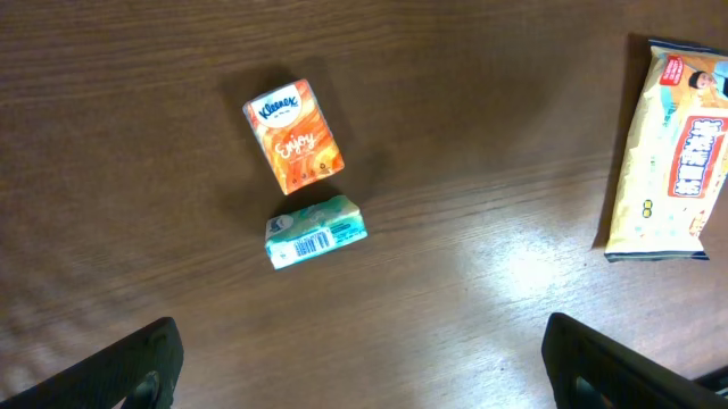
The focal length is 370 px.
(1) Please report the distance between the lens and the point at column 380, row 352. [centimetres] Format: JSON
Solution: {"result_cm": 37}
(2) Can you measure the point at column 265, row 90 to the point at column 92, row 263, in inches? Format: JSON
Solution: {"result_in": 8}
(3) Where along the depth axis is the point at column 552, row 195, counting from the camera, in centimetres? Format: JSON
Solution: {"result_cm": 38}
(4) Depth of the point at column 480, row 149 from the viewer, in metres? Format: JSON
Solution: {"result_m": 0.35}
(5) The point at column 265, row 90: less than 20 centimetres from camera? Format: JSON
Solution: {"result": false}
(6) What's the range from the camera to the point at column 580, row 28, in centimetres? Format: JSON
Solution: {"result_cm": 35}
